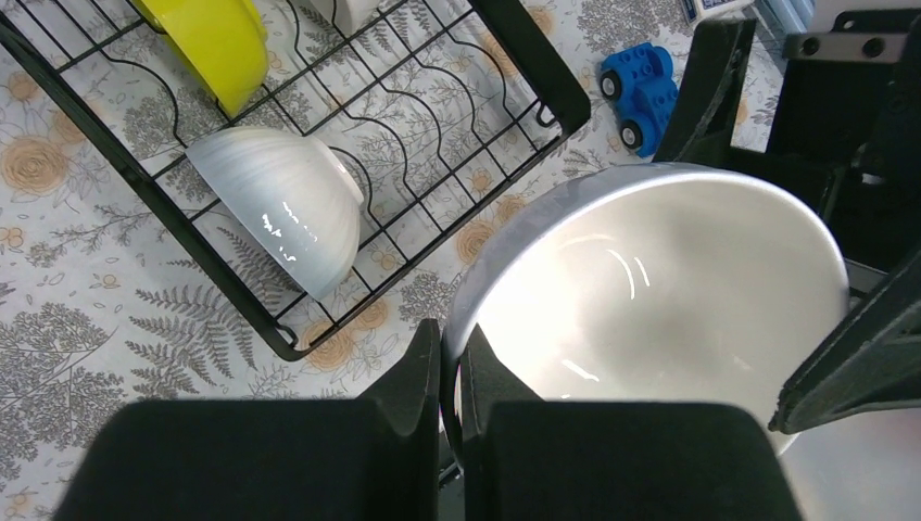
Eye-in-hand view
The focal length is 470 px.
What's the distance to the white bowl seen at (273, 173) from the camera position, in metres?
Roughly 0.245 m from the viewpoint.
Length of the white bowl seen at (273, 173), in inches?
It comes to about 3.9 in.
